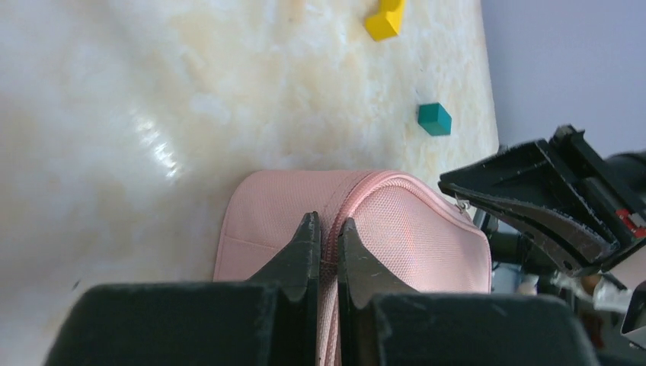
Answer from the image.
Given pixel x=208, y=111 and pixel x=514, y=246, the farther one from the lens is pixel x=514, y=246.
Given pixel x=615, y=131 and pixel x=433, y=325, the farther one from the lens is pixel x=615, y=131.
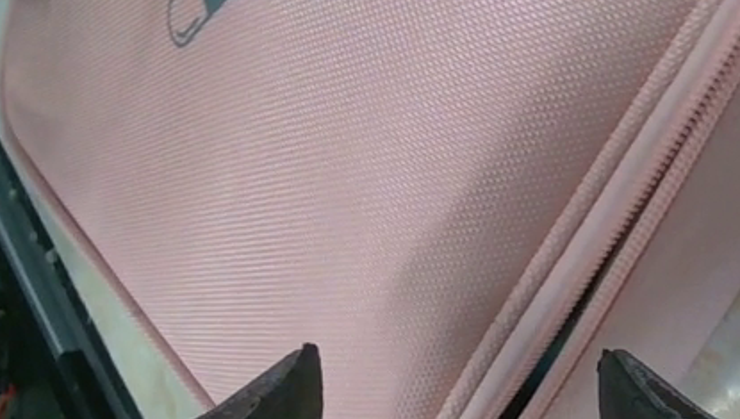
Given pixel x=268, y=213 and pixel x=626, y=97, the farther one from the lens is pixel x=268, y=213.
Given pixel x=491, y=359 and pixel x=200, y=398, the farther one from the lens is pixel x=200, y=398.
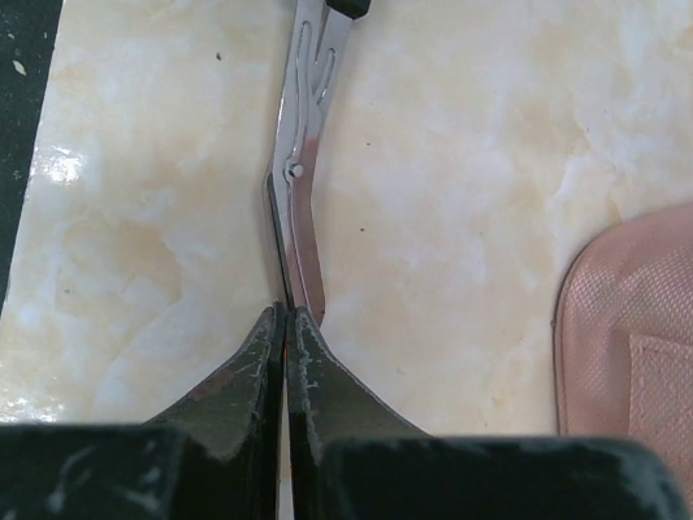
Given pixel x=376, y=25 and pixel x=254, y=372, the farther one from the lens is pixel x=376, y=25.
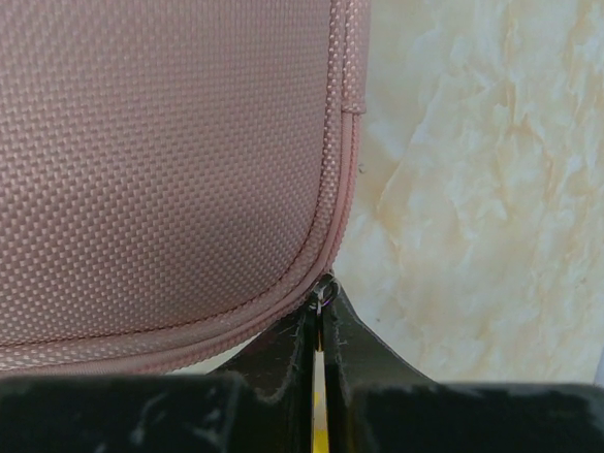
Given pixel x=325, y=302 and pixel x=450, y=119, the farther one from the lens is pixel x=450, y=119.
